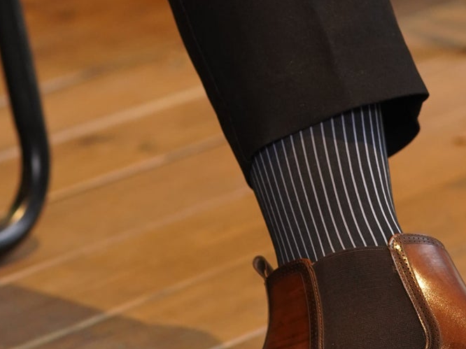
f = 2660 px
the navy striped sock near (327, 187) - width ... 0.3 feet.
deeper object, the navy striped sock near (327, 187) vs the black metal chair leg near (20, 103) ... The black metal chair leg.
